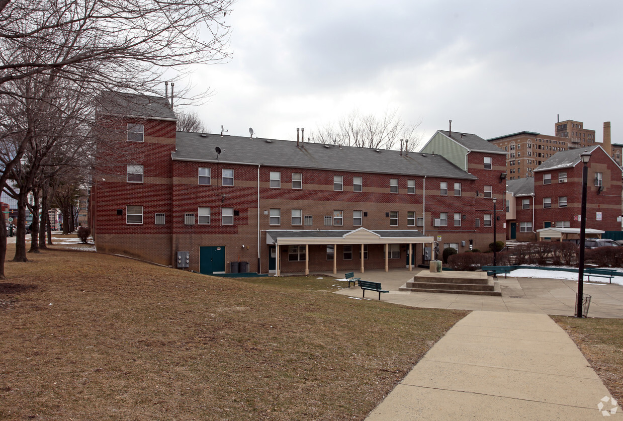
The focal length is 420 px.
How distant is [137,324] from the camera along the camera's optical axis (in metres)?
8.22

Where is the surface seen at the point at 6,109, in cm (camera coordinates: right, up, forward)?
(-872, 289, 1191)

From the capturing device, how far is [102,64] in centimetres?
859

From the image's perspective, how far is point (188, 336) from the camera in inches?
307

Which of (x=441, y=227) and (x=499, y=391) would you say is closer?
(x=499, y=391)

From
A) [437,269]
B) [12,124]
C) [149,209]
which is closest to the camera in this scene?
[12,124]

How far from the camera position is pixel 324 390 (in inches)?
239

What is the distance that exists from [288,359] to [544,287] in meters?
18.5

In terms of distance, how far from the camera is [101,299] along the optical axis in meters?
9.98

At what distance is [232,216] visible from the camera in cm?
2998

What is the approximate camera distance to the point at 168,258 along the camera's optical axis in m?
28.5

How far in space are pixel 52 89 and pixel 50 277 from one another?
538 cm

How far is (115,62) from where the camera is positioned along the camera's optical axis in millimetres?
8359

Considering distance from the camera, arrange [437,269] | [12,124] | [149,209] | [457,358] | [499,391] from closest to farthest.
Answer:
[499,391] < [457,358] < [12,124] < [437,269] < [149,209]

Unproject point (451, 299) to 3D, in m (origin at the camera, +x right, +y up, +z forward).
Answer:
(6.00, -3.81, 17.83)

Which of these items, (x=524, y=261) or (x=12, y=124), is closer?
(x=12, y=124)

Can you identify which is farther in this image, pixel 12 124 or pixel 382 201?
pixel 382 201

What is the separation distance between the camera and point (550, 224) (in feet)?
164

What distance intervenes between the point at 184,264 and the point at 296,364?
2278 cm

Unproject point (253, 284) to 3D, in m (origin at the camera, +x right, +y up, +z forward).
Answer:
(-2.40, -3.09, 17.30)

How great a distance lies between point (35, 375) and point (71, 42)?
277 inches

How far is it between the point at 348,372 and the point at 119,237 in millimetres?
24446

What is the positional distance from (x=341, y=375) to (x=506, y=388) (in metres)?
2.61
